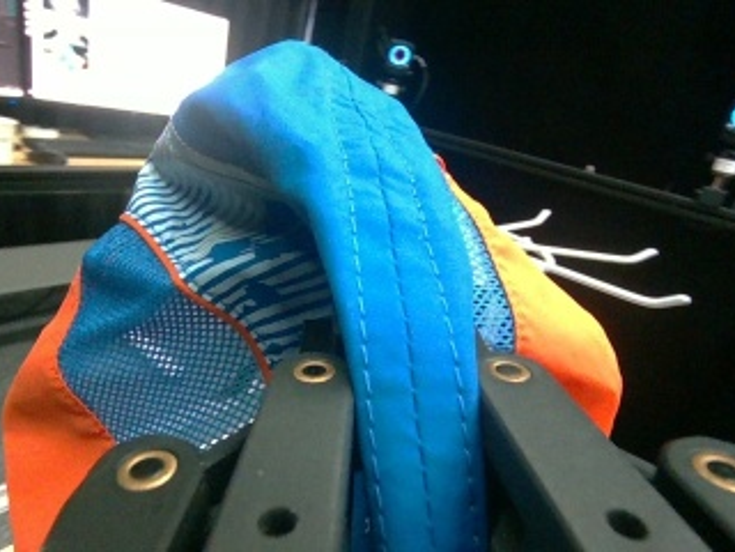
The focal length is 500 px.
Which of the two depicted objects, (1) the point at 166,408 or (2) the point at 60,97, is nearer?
(1) the point at 166,408

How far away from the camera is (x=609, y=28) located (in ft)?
4.21

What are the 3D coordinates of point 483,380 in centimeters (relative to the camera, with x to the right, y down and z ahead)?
(1.8, 1.6, 7.9)

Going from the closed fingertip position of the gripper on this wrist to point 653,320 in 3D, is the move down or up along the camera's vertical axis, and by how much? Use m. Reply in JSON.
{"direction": "down", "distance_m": 0.094}

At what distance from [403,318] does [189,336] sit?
0.06 metres

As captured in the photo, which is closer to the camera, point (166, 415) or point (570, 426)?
point (570, 426)

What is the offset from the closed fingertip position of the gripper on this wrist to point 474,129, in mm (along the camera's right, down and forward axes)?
(317, -449, 1418)

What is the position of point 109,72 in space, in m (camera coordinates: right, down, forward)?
(-0.775, -0.609, 1.438)

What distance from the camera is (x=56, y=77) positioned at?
1.34 meters

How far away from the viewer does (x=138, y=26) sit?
1.46 meters

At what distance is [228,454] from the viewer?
0.07 meters

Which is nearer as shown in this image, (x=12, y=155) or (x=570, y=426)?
(x=570, y=426)

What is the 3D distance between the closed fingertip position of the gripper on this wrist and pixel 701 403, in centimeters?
128.7

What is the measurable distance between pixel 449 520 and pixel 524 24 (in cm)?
157.9

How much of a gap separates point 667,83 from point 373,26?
861mm

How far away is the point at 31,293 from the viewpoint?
2056 millimetres

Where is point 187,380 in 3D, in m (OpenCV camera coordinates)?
(-0.040, 0.023, 0.107)

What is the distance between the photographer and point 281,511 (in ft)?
0.17

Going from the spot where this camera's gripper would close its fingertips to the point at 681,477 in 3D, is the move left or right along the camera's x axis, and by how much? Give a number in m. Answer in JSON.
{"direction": "right", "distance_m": 0.035}

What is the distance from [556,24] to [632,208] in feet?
1.84

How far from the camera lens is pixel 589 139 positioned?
1.34 meters

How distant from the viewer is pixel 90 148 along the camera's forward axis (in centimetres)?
135.2

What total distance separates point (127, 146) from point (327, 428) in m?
1.64

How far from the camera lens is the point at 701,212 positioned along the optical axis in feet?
3.55

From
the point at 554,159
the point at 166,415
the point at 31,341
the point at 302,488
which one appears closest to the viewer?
the point at 302,488

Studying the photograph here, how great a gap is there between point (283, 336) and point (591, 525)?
0.239ft

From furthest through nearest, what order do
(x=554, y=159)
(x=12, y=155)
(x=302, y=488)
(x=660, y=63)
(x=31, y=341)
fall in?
(x=31, y=341), (x=554, y=159), (x=660, y=63), (x=12, y=155), (x=302, y=488)
